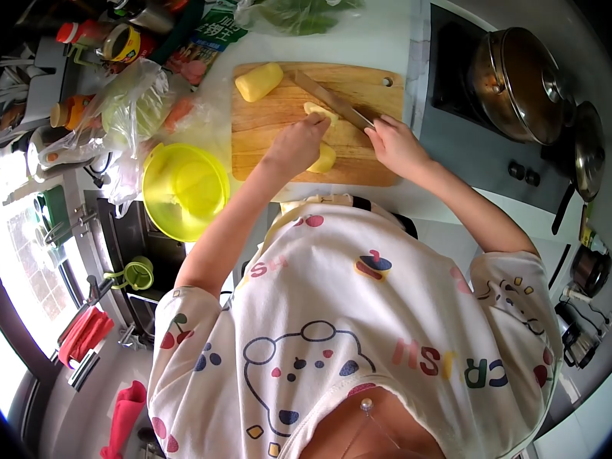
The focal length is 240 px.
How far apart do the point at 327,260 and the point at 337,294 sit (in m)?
0.045

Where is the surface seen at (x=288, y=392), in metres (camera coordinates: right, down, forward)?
(-0.016, 0.134, 0.159)

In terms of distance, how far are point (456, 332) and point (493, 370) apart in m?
0.056

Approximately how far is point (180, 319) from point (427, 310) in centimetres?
27.0

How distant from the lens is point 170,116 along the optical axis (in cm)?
39.2

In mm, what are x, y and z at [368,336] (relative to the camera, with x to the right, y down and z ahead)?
(57, 100, 197)

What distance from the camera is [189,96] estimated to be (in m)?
0.391

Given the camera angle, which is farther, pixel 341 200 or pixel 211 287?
pixel 341 200

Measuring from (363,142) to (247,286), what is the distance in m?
0.361

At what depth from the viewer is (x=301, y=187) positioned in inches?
19.81

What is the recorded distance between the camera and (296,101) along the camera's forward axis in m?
0.415

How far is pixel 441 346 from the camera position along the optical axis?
0.527ft

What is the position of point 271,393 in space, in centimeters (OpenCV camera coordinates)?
(-2.9, 13.4, 15.7)

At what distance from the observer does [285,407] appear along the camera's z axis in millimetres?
149

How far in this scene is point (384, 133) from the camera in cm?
32.2

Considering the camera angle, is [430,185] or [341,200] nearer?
[430,185]

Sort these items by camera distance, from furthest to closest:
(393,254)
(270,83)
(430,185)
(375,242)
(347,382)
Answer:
1. (270,83)
2. (430,185)
3. (375,242)
4. (393,254)
5. (347,382)

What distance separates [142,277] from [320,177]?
79.4 cm

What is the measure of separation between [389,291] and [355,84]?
1.292 feet

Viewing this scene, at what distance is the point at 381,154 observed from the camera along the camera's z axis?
0.348 meters

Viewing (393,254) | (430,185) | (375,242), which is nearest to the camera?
(393,254)

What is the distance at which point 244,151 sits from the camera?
0.459 m

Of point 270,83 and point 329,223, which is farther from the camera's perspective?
point 270,83
